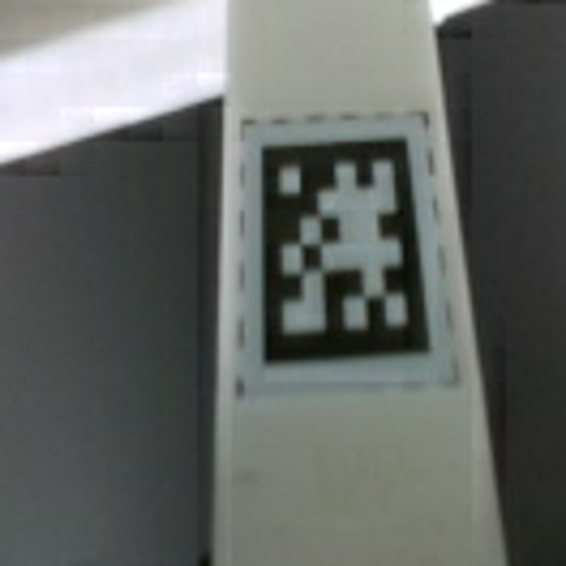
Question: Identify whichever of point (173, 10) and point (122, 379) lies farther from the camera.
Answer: Point (122, 379) is further.

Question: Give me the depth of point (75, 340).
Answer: 0.291 m or so.

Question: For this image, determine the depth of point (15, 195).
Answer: Depth: 0.254 m.

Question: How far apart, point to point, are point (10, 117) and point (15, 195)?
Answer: They're about 0.061 m apart.

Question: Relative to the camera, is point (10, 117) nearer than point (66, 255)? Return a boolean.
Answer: true

